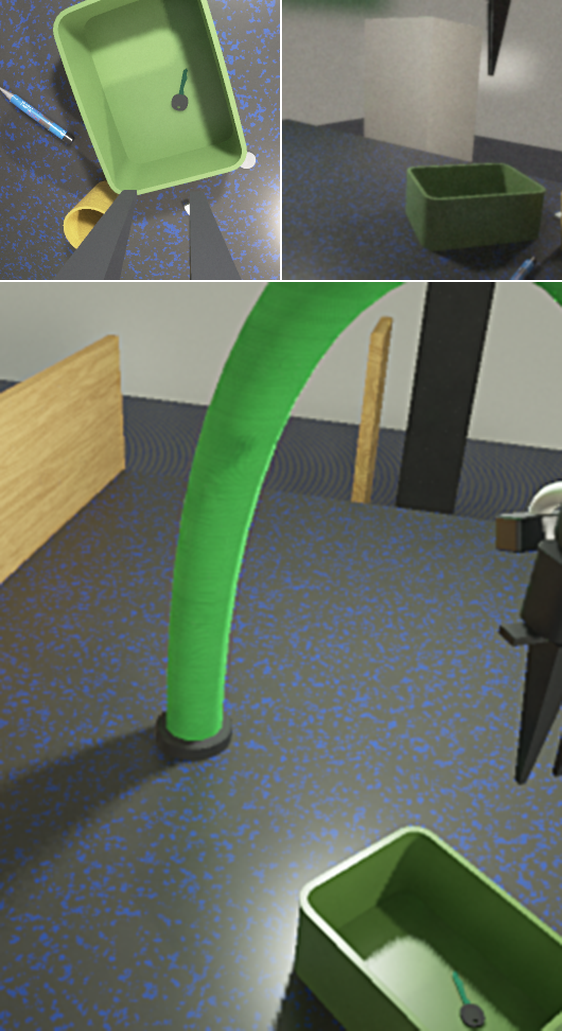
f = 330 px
Input: How much distance separates the camera from the cup at x=88, y=216? No need to be exact. Use a full sentence.
Output: In this image, the depth of the cup at x=88, y=216 is roughly 430 millimeters.
Input: So how far away from us is the bin at x=143, y=80 in this picture? No need to be exact. Use a full sentence.
Output: The range from the camera to the bin at x=143, y=80 is 393 millimeters.
Input: distance from the cup at x=88, y=216 to point x=51, y=224? No need to be exact. Use a full sentence.
Output: Measured point to point, the cup at x=88, y=216 and point x=51, y=224 are 95 millimeters apart.
Input: What's the length of the vector from the key at x=180, y=95 to the coin at x=249, y=160? No need to be exact. Use a full sentence.
Output: The distance from the key at x=180, y=95 to the coin at x=249, y=160 is 124 millimeters.
Input: Can you tell how far the key at x=180, y=95 is from the camera? No need to be exact. Use a full sentence.
Output: The z-distance from the camera to the key at x=180, y=95 is 389 millimeters.
Input: Estimate the camera's range to the coin at x=249, y=160. No need to be exact. Use a full sentence.
Output: The distance from the camera to the coin at x=249, y=160 is 404 millimeters.
Input: I need to know if point x=233, y=188 is closer than 200 millimeters to the camera. Yes or no?
Output: No.
Input: What depth does the camera see point x=195, y=170 at? No need to be exact. Use a full sentence.
Output: The camera is separated from point x=195, y=170 by 347 millimeters.
